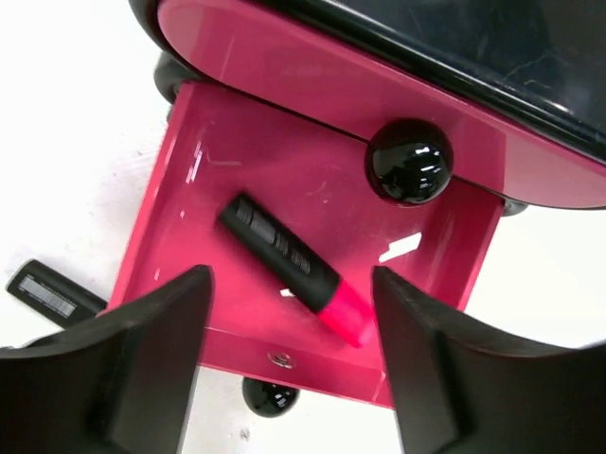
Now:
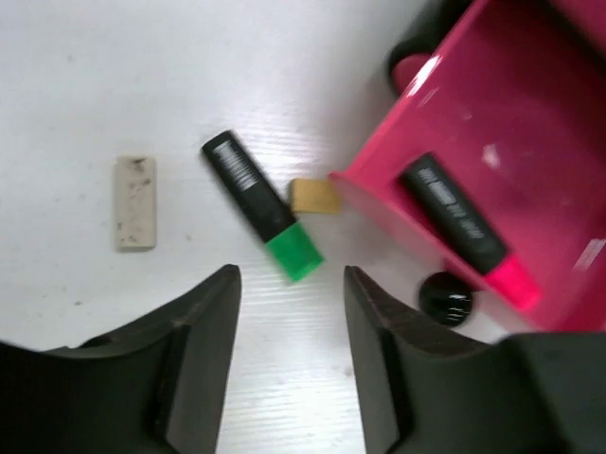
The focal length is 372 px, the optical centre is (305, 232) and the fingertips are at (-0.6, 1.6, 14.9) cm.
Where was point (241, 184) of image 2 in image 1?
[62, 312]
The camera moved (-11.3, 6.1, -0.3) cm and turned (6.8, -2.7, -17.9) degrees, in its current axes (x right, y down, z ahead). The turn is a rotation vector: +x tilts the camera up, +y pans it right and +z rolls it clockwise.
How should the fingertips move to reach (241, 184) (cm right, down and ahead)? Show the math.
In image 1: (62, 312)
Lens distortion: small
With the camera's turn undone = (62, 312) rotated by (-6.8, 2.7, 17.9) degrees = (62, 279)
Parallax in x = 62 - 241 = -179 px
Pixels from centre = 62 - 305 = -243 px
Depth = (focal length * move right - pixels from centre * move ahead) / parallax = (372 * (-11.3) - (-243) * (-0.3)) / (-179) = (-4203.6 - 72.9) / (-179) = -4276.5 / (-179) = 23.9 cm
Right of the camera = (x - centre x) * depth / focal length = (241 - 305) * 23.9 / 372 = -4.1 cm
Down from the camera = (y - centre y) * depth / focal length = (184 - 232) * 23.9 / 372 = -3.1 cm
From the fingertips = (right, down, depth) - fingertips = (-4.1, -3.1, 23.9) - (-0.6, 1.6, 14.9) = (-3.5, -4.7, 9.0) cm
Would closing now pinch that exact spot? no
